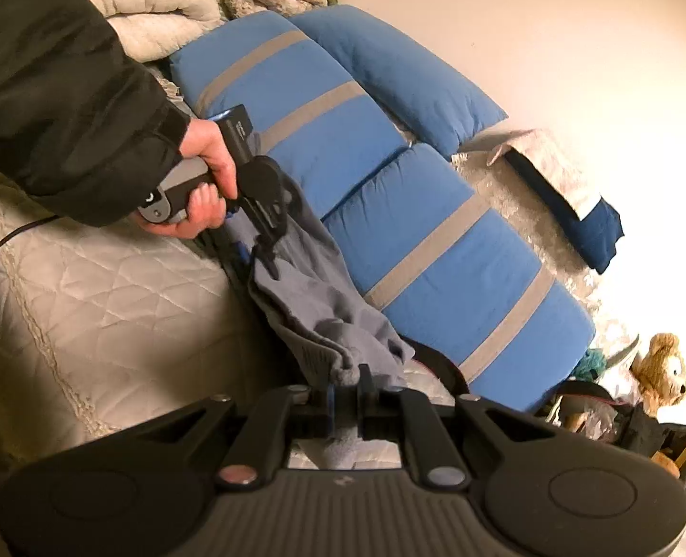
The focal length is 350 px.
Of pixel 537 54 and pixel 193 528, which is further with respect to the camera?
pixel 537 54

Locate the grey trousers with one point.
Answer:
(323, 298)

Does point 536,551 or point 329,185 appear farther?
point 329,185

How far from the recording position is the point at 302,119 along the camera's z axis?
702mm

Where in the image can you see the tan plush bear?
(663, 370)

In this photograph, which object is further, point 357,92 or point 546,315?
point 357,92

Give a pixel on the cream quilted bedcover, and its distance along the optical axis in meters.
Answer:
(104,298), 0.239 meters

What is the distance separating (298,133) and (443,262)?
0.400 meters

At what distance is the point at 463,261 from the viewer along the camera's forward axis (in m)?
0.656

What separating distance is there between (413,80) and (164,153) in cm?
76.1

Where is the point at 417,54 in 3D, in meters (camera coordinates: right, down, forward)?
(0.204, -0.612, 0.805)

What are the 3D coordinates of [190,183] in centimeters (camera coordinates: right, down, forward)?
(-12.9, -8.1, 27.4)

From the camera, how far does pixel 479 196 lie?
70.5 cm

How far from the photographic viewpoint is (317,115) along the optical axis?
70.6 centimetres

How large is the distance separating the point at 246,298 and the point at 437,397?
356 mm

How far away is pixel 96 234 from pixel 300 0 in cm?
104.8

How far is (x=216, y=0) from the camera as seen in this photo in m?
0.674

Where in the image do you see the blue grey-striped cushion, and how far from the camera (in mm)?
(447, 270), 656 mm

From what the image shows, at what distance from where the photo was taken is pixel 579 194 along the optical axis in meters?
0.654

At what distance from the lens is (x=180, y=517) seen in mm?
41

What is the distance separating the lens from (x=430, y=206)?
67.8cm
